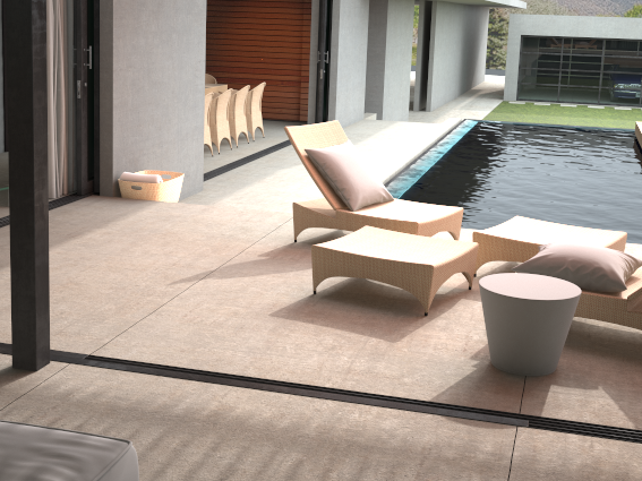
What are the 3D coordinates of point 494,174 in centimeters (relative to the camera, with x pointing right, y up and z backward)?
(218, 83, -1267)

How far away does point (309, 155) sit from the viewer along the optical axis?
7.07 metres

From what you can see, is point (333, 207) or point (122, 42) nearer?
point (333, 207)

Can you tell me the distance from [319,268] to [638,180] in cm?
793

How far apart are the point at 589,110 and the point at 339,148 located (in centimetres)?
2436

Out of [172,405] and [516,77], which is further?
[516,77]

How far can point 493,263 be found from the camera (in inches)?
270

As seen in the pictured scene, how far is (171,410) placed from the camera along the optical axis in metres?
4.10

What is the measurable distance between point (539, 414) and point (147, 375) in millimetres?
1708

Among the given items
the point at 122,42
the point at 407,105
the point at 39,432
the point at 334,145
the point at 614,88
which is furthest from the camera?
the point at 614,88

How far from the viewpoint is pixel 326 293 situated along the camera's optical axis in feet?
19.5

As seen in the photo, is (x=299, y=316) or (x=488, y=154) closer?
(x=299, y=316)

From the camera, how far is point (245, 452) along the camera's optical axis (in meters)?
3.75

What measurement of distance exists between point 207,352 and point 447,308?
1565mm

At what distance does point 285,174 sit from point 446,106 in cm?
1781

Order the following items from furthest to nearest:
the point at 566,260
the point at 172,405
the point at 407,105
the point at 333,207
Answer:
the point at 407,105, the point at 333,207, the point at 566,260, the point at 172,405

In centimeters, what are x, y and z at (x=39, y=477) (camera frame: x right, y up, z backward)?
(-73, -61, -260)

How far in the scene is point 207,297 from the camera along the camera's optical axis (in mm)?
5774

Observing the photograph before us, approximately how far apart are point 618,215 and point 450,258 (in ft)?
16.9

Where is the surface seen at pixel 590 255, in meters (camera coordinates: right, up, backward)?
(1.40, -0.07, -5.26)

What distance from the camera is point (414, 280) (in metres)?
5.58

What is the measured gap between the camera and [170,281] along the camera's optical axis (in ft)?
19.9

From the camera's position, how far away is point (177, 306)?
5.58 m
